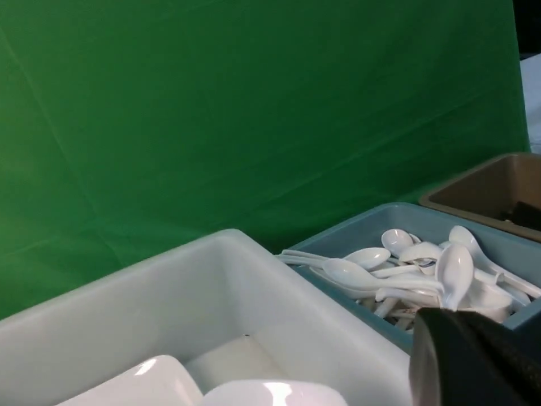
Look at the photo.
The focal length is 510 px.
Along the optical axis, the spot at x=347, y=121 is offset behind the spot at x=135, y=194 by 0.100 m.
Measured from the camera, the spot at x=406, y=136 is 0.767 m away.
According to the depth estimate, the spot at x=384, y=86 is 0.728 m from the camera.
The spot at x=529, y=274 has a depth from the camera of 0.591 m.
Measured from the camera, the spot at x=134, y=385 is 0.594 m away.
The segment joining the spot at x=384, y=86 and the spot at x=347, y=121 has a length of 0.074 m.
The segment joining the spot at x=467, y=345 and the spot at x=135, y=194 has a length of 0.559 m.
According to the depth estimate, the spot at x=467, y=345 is 0.097 m from the camera.
